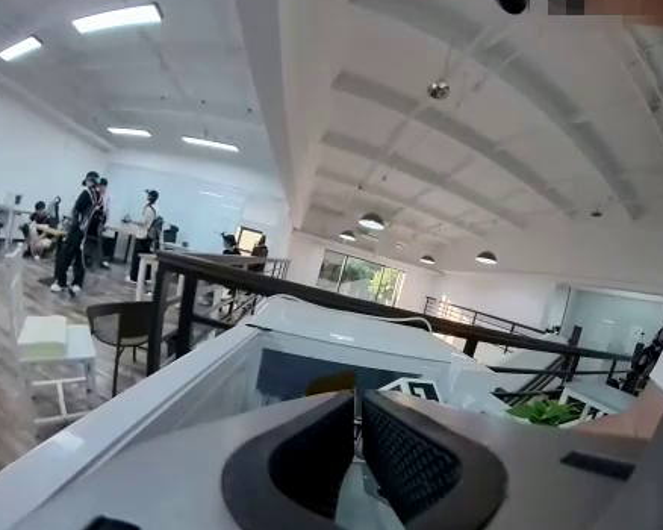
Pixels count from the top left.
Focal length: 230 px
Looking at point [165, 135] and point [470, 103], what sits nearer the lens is point [470, 103].
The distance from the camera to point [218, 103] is 4.07 m.
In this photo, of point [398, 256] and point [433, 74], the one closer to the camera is point [433, 74].
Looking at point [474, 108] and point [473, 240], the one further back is point [473, 240].
